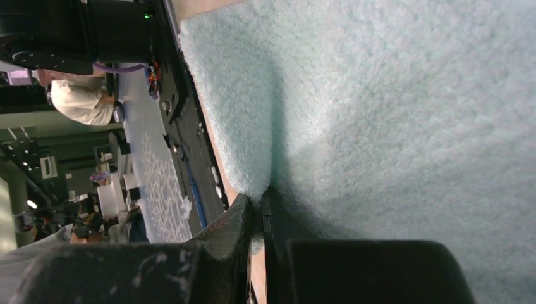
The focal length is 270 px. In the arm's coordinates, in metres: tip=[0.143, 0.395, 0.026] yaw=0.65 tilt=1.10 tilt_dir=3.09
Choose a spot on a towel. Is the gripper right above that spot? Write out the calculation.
Towel: pixel (367, 95)
Where the gripper would land: (260, 191)
Gap right in the image ≈ 0.066 m
Gap up in the image ≈ 0.054 m
Image right, in the arm's axes = (cos(yaw), sin(yaw)) = (cos(0.65), sin(0.65)) = (0.796, 0.605)
Image up, in the arm's axes = (-sin(yaw), cos(yaw)) = (-0.605, 0.796)
Move = gap right × image right + gap up × image up = 0.066 × (0.796, 0.605) + 0.054 × (-0.605, 0.796) = (0.020, 0.083) m
Goal = tip + move = (0.143, 0.395) + (0.020, 0.083) = (0.163, 0.478) m
Distance to move = √(0.020² + 0.083²) = 0.085 m
Lined up (within 0.02 m)? 0.085 ≥ 0.02, so no
